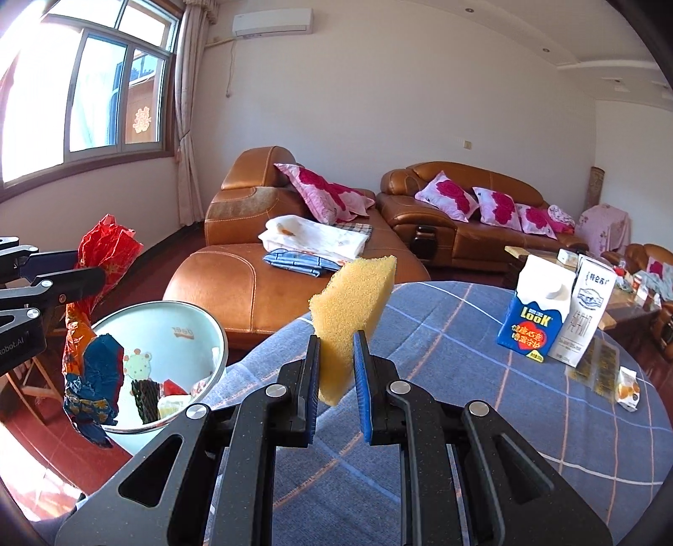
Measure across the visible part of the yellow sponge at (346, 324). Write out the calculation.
Physical size ≈ 3.6 cm
Edges: (309, 308), (371, 335)
Apparent size = √((371 - 309)² + (335 - 308)²) = 68 px
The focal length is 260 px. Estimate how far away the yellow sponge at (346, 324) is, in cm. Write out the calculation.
Distance = focal length × physical size / apparent size = 260 × 3.6 / 68 = 13.8 cm
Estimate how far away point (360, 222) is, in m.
1.620
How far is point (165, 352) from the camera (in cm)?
33.3
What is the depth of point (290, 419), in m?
0.069
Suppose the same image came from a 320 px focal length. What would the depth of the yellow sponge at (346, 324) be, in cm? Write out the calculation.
Distance = focal length × physical size / apparent size = 320 × 3.6 / 68 = 16.9 cm
